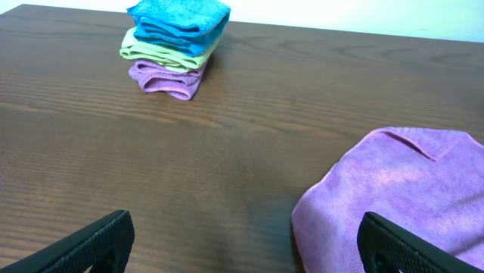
- Which way is the purple cloth located at (x=156, y=79), left or right of the gripper jaws?
- Left for the purple cloth located at (x=156, y=79).
- Would a 100 millimeters advance of the TCP along its approach vector fall short of the purple cloth located at (x=156, y=79)?
- yes
